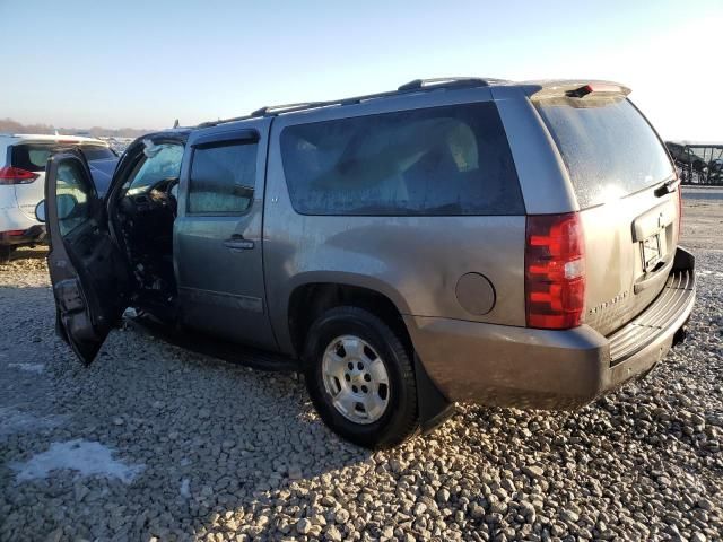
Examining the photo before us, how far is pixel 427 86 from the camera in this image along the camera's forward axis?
10.0 ft

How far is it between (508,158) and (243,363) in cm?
222

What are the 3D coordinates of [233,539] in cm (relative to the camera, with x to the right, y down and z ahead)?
(-56, 118, 246)

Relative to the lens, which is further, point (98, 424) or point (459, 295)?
point (98, 424)

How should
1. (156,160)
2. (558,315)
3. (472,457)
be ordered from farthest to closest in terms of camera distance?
(156,160), (472,457), (558,315)

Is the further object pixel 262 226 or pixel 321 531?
pixel 262 226

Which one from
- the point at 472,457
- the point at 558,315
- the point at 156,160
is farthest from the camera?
the point at 156,160

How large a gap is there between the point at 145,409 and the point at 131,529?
1269mm

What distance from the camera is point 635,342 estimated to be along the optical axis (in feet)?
8.89

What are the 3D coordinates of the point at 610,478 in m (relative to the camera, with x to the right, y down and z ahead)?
(1.27, 1.05, 2.85)

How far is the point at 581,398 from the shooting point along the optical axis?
8.21 ft

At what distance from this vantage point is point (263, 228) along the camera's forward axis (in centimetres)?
350

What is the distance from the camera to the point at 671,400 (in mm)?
3582

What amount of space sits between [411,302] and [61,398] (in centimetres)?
269

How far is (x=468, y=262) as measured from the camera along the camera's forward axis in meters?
2.57

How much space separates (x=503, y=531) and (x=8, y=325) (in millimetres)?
5127

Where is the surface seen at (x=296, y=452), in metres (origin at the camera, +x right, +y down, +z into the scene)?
(-0.37, 1.02, 3.16)

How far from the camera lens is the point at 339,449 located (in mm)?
3174

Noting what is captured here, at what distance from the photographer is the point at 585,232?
2.43 m

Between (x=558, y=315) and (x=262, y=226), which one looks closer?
(x=558, y=315)

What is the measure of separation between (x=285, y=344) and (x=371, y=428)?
858mm

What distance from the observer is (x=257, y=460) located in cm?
308

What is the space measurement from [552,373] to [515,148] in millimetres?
1013
